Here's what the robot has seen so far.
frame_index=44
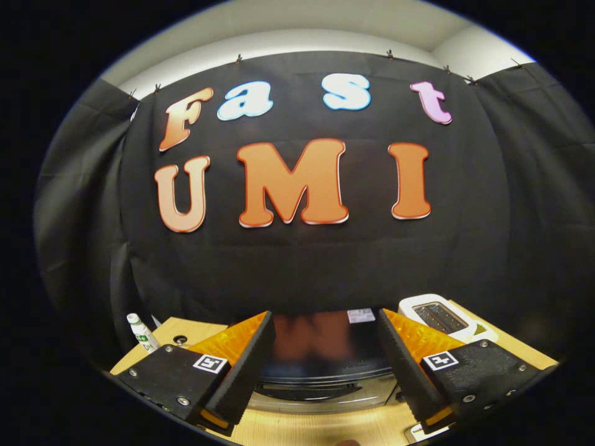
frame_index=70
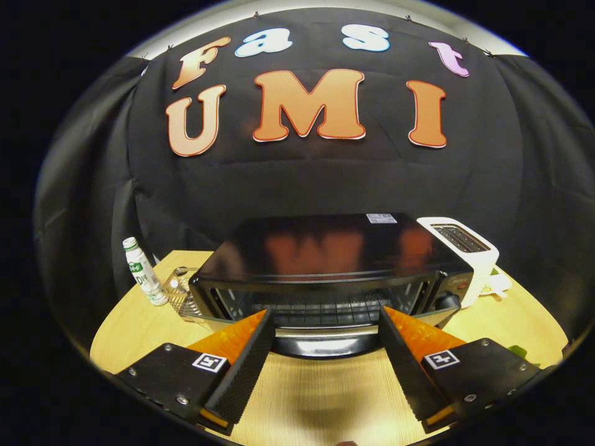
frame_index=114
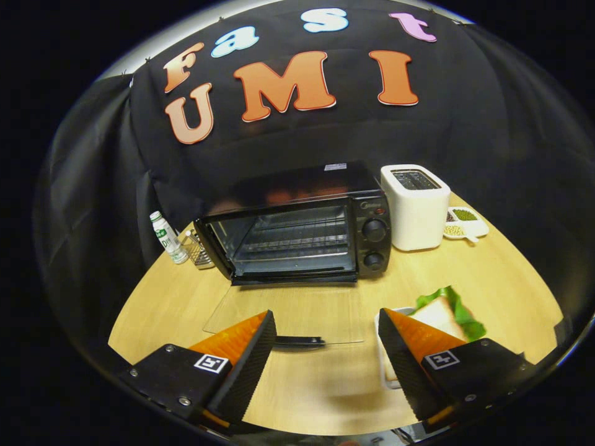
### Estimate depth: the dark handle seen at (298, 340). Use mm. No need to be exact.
About 239 mm

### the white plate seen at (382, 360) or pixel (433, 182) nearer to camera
The white plate seen at (382, 360)

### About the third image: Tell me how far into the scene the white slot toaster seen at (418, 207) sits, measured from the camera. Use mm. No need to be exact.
About 332 mm

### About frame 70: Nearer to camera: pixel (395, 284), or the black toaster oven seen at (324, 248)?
Pixel (395, 284)

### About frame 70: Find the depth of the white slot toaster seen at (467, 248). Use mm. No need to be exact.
About 266 mm

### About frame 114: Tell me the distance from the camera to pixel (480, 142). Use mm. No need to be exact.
About 509 mm

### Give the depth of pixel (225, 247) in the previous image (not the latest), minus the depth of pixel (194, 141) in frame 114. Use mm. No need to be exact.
-482 mm

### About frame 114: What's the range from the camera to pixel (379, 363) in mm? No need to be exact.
About 203 mm

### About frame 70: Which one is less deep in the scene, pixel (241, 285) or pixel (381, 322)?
Pixel (381, 322)

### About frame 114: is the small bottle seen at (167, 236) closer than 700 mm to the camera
Yes

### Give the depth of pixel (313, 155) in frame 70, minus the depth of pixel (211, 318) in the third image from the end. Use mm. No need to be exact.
-125 mm

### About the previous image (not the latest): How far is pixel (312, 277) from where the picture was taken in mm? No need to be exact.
About 184 mm

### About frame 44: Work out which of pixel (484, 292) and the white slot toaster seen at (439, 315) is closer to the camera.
The white slot toaster seen at (439, 315)

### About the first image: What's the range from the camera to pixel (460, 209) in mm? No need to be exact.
About 585 mm

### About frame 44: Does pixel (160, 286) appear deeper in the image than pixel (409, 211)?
Yes

